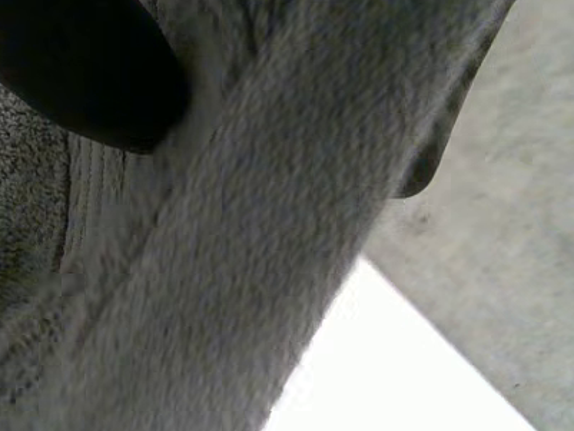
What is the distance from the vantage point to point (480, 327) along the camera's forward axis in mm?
632

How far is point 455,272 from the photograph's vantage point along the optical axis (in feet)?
2.08

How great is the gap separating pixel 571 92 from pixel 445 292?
9.30 inches

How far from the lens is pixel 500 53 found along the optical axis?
0.59 meters

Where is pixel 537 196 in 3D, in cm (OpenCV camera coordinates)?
(24.7, -1.9, 59.3)

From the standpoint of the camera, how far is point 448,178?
0.62 metres

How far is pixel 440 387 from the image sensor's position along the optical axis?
56.6 cm

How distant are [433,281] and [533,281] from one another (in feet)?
0.32

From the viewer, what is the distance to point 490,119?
23.61 inches

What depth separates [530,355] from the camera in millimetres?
616

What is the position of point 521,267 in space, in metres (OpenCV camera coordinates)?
(0.237, 0.052, 0.608)

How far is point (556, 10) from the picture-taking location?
56.2cm

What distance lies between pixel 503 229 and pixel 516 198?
0.04m

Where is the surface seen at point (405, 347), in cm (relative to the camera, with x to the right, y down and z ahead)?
(11.6, 13.0, 58.0)

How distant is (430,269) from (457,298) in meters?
0.04

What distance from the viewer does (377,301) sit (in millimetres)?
613
